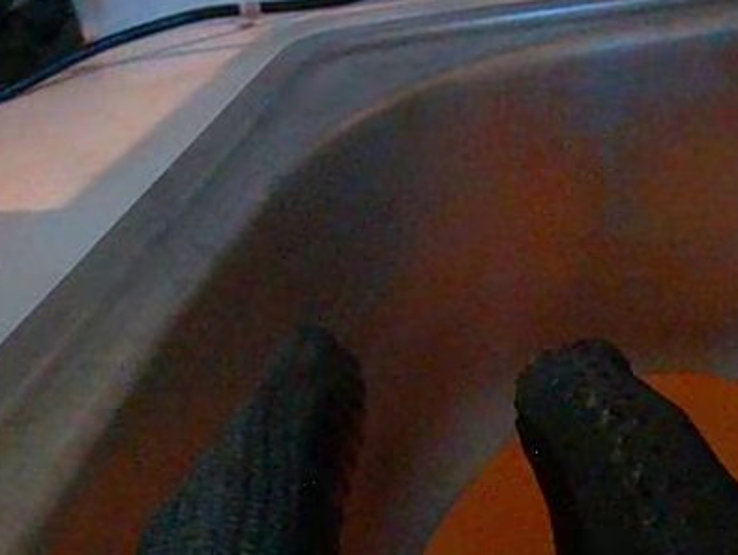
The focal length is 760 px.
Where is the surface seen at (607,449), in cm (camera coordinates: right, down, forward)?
(2.4, 1.7, 7.3)

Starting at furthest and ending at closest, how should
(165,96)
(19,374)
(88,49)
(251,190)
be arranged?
(88,49) > (165,96) > (251,190) > (19,374)

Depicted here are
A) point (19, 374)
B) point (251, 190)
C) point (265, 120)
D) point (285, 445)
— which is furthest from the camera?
point (265, 120)

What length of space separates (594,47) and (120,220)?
0.598 feet

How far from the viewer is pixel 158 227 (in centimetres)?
20.6

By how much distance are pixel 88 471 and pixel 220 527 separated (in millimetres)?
87

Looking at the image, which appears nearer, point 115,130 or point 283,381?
point 283,381

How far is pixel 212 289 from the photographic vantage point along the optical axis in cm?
19.0

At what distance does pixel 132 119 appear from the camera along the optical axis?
12.06 inches

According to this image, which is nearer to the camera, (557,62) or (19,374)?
(19,374)

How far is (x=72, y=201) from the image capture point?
24.3cm

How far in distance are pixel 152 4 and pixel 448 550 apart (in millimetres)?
309

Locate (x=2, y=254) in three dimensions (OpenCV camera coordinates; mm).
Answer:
(-105, -6, 220)

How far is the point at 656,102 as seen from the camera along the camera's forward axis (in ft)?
0.938

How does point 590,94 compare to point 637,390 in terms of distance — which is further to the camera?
point 590,94

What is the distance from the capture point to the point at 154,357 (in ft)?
0.547

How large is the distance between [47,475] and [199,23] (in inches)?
11.87

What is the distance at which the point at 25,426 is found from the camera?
0.463ft

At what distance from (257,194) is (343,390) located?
13.7 cm

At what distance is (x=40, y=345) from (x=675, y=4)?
0.252 m

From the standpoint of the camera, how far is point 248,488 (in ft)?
0.224

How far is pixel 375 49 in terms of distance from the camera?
1.012 feet

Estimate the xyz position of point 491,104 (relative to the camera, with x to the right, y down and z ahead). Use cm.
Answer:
(4.6, -6.5, 28.5)
